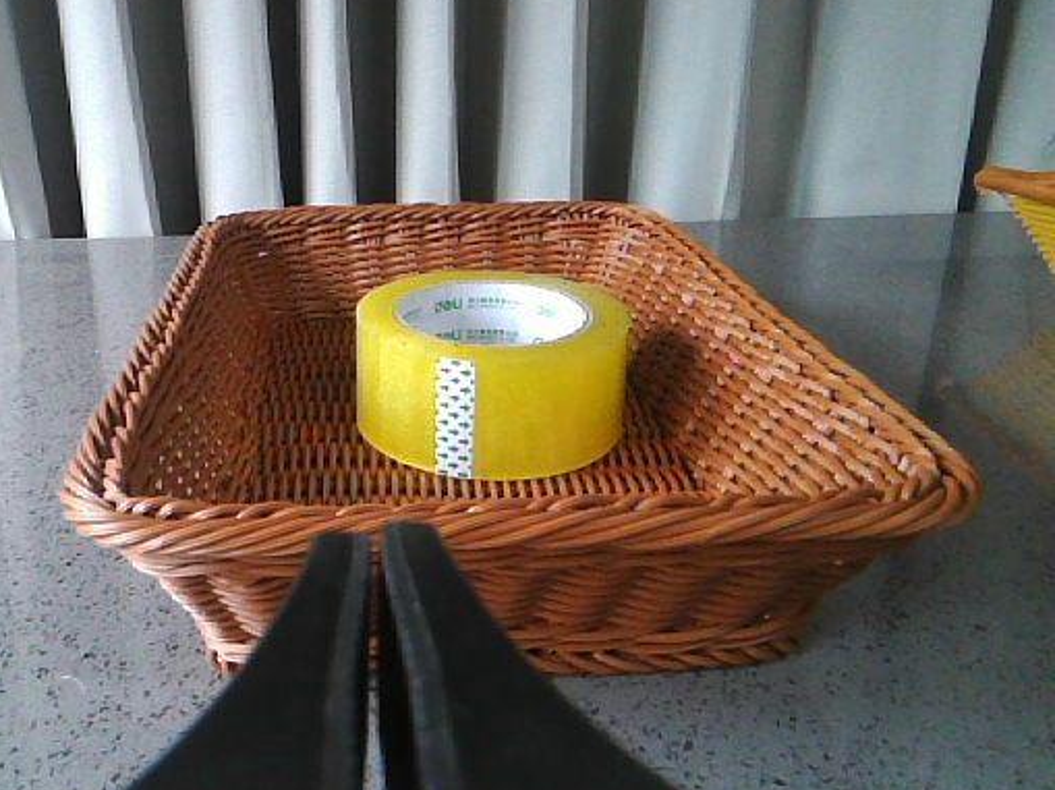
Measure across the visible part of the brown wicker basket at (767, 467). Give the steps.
Physical span: about 23.9 cm
Edges: (83, 437), (939, 437)
Span in the image = 939 - 83 = 856 px
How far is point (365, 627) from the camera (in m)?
0.099
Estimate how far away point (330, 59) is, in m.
0.736
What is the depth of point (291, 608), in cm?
9.2
